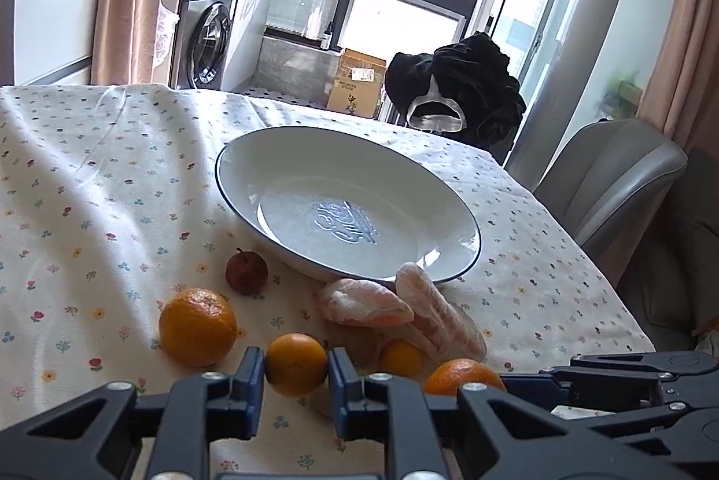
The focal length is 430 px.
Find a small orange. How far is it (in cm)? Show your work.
Pixel: (198, 330)
Edges: (158, 327), (237, 327)
Span in pixels = 237 − 158 = 79 px
Real span ≈ 3.9 cm
Depth = focal length × real span / span in pixels = 430 × 3.9 / 79 = 21.2 cm
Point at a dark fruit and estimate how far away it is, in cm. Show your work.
Pixel: (246, 270)
Edges: (227, 263), (265, 282)
Span in pixels = √((265 − 227)² + (282 − 263)²) = 42 px
Real span ≈ 2.6 cm
Depth = focal length × real span / span in pixels = 430 × 2.6 / 42 = 26.6 cm
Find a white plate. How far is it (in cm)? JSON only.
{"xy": [339, 205], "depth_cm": 36.0}
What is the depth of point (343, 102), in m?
2.468
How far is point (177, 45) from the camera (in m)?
1.504
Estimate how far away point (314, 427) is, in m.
0.202
